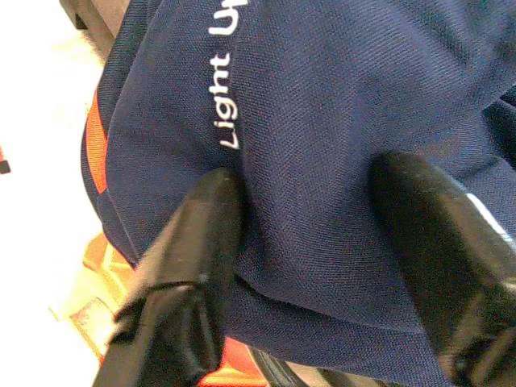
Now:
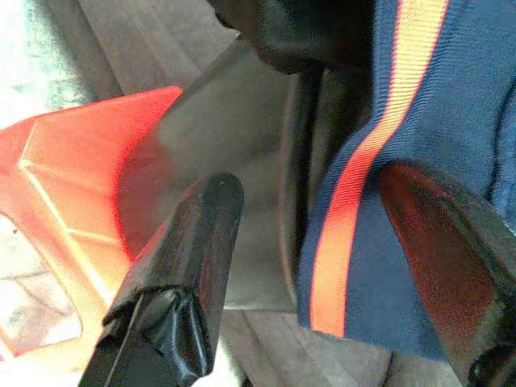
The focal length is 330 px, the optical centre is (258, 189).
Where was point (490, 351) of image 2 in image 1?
on the gripper
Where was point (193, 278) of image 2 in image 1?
on the gripper
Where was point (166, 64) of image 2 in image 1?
hidden
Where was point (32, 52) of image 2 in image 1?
hidden
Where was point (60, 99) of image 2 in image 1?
hidden
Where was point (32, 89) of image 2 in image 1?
hidden
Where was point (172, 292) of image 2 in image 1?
on the gripper
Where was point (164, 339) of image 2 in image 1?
on the gripper
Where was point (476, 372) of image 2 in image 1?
on the gripper
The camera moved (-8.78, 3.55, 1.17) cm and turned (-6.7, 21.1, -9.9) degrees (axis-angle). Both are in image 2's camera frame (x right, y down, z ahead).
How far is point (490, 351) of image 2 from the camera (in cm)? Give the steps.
Match in image 1: it moves with the camera, so can't triangulate
Depth by eye ≈ 6.1 cm
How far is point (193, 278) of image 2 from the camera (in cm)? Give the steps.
Match in image 1: it moves with the camera, so can't triangulate
Depth by eye ≈ 6.0 cm
